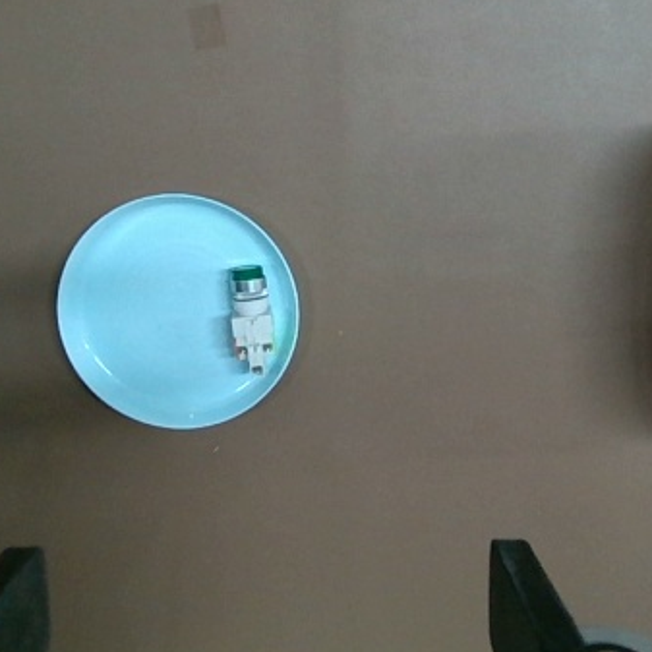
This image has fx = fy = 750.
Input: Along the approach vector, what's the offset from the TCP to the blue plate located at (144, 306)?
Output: 42.0 cm along the approach axis.
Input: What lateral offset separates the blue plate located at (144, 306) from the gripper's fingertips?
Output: Maybe 12.7 cm to the left.
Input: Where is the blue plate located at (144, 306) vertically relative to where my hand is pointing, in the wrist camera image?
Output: Go 0.3 cm up.
